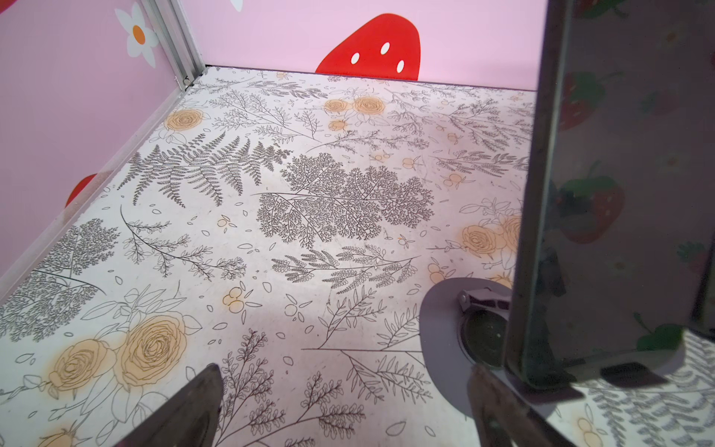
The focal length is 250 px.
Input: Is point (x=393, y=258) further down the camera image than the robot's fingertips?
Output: no
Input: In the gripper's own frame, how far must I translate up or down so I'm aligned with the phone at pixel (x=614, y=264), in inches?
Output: 1.6 up
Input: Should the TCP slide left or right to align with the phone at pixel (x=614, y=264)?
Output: right
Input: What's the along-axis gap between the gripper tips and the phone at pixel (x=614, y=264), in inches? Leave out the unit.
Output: 0.4
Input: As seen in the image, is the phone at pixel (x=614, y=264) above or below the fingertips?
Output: above
